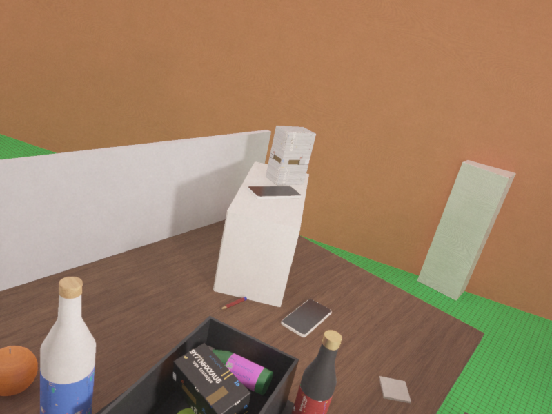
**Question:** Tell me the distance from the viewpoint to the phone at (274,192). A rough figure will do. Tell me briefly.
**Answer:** Approximately 50 inches.

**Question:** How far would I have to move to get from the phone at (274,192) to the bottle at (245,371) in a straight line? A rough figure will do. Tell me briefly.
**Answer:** Around 22 inches, point to point.

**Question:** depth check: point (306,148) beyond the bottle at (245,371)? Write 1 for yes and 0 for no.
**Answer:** 1

